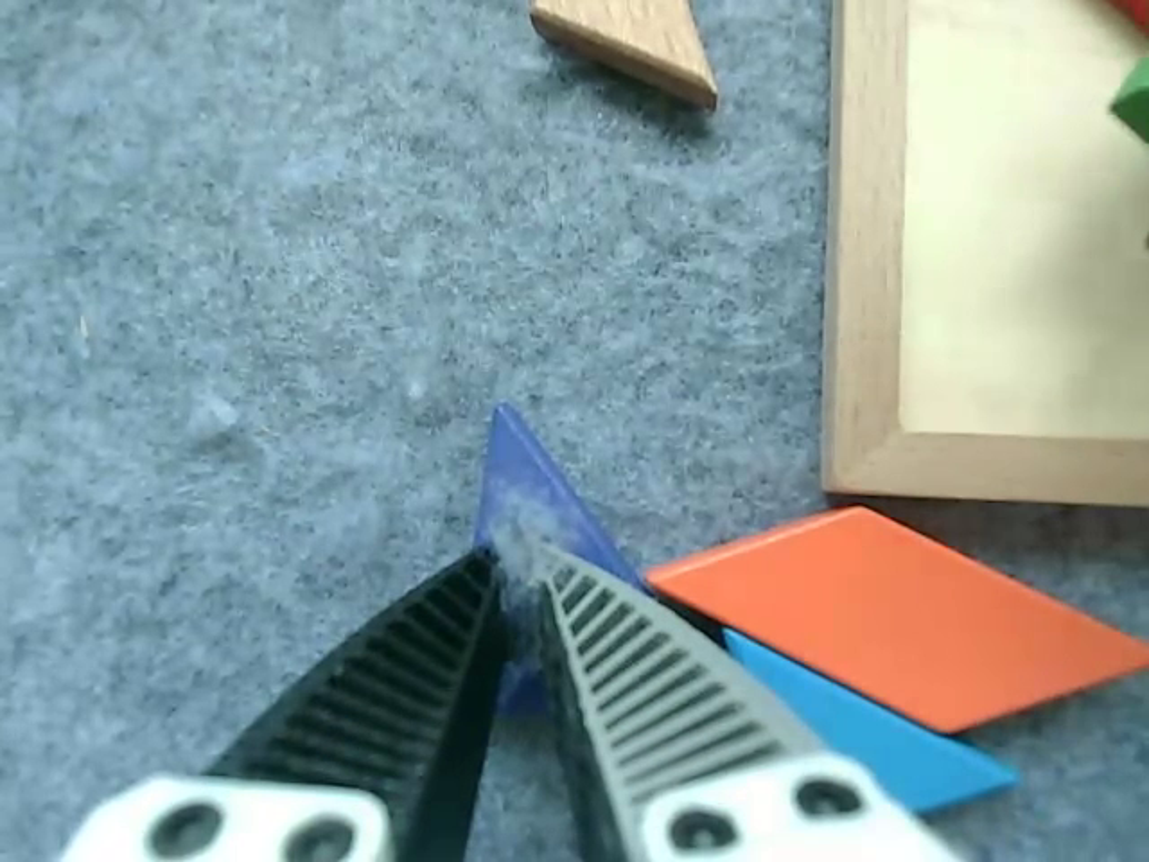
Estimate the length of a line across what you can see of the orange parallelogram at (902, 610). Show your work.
Real size: about 2.4 cm
Edges: (864, 692), (935, 543)
Size in the image = sqrt((935 - 864)^2 + (692 - 543)^2) = 165 px
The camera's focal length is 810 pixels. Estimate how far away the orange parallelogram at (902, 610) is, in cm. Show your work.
Distance = focal length * real size / size in the image = 810 * 2.4 / 165 = 11.8 cm
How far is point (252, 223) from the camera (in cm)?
13.8
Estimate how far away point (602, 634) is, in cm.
10.3
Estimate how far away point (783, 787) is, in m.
0.074
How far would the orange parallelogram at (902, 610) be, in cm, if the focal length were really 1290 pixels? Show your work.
Distance = focal length * real size / size in the image = 1290 * 2.4 / 165 = 18.8 cm
